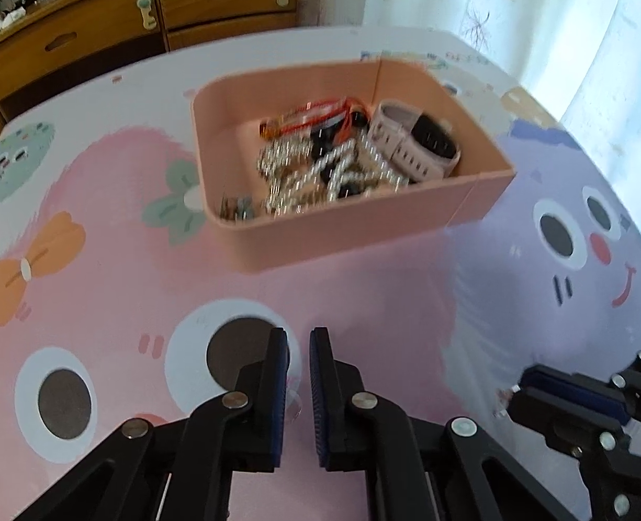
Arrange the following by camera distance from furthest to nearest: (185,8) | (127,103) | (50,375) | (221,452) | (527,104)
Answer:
(185,8) > (527,104) > (127,103) > (50,375) > (221,452)

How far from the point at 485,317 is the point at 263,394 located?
14.5 cm

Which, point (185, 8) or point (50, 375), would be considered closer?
point (50, 375)

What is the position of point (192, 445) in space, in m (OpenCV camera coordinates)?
(-0.027, 0.041, 0.059)

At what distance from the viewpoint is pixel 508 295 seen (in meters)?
0.180

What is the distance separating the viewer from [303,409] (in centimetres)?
14.1

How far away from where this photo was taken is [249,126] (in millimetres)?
223

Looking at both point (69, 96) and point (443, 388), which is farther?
point (69, 96)

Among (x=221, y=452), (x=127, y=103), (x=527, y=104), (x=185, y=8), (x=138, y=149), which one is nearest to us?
(x=221, y=452)

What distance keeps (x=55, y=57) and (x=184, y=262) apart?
764 mm

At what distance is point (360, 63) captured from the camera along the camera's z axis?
0.209 meters

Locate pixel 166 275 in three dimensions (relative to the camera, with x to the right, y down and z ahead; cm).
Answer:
(-8.5, 0.8, 16.5)

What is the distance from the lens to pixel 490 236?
0.657ft

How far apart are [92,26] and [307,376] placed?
0.815m

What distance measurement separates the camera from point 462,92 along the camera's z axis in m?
0.292

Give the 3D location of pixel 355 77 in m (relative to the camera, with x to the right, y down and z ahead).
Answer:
(0.029, -0.140, 0.220)

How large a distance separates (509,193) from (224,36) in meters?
0.747

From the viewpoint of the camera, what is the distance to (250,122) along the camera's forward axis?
225 millimetres

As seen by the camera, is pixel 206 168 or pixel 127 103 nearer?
pixel 206 168

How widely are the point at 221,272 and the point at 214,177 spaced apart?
0.182 feet

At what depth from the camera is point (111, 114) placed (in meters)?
0.229

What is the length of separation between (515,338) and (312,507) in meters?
0.147

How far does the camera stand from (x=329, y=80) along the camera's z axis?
216mm
